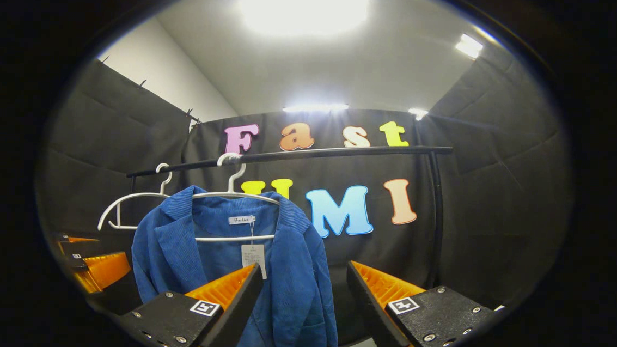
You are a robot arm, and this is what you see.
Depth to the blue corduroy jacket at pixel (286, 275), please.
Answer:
0.299 metres
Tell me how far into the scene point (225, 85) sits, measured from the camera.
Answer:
1.779 metres
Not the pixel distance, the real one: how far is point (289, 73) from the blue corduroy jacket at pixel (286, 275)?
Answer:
2.125 metres
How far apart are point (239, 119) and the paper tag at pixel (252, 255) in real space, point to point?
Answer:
1.249 metres
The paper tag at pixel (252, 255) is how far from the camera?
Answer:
0.316 metres
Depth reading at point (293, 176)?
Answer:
1.044 metres
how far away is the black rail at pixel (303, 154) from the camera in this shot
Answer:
0.334 metres
